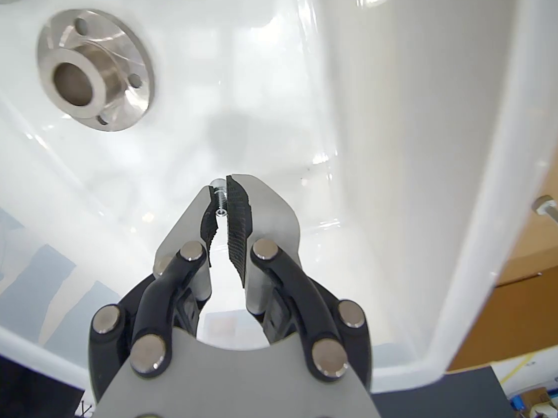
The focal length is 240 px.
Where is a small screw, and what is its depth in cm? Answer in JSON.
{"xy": [220, 202], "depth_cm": 12.7}
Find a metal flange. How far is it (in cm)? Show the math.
Position in the image: (102, 80)
Endpoints: (66, 114), (123, 23)
Span in the image = √((123 - 66)² + (114 - 23)²) = 107 px
Physical span ≈ 4.9 cm
Distance from the camera = focal length · physical span / span in the image = 240 · 4.9 / 107 = 11.0 cm
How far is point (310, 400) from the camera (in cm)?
5.0
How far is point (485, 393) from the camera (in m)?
0.585
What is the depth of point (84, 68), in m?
0.097
